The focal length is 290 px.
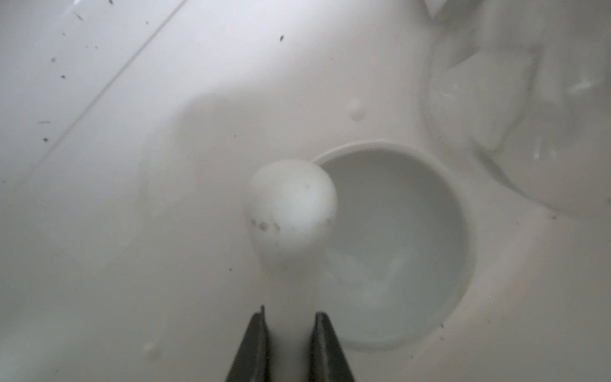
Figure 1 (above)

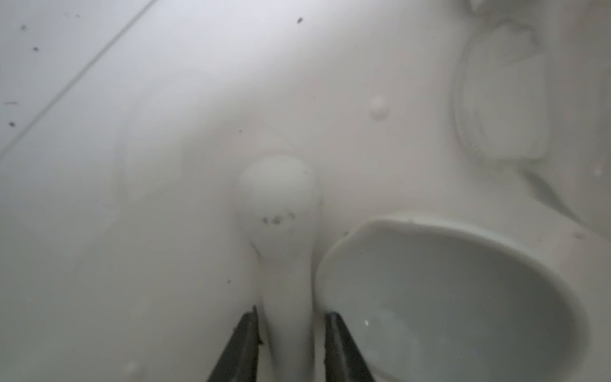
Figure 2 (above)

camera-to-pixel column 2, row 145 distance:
0.07 m.
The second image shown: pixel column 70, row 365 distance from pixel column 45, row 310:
0.02 m.
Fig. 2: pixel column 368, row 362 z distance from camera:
0.10 m.
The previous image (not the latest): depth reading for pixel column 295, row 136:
0.10 m.
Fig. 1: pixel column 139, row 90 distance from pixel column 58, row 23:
0.03 m.
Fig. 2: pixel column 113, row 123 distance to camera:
0.08 m.
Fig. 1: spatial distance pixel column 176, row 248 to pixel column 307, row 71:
0.07 m.
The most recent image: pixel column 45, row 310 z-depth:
0.09 m.
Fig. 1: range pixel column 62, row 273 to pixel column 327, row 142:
0.10 m.
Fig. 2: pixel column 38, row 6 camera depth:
0.07 m.
